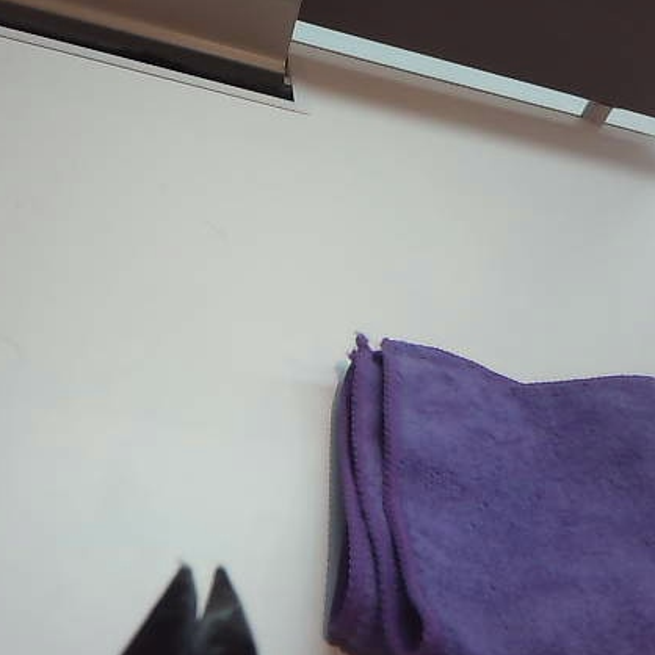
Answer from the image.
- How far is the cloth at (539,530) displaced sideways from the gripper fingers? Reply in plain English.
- The side offset from the fingertips to the cloth works out to 4 inches to the right.
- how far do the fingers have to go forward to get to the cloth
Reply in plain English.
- In the gripper's forward direction, the gap from the tips to the cloth measures 5 inches.
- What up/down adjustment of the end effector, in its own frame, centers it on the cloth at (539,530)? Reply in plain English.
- The up/down move of the end effector in its own frame that lines it up with the cloth at (539,530) is 4 inches down.
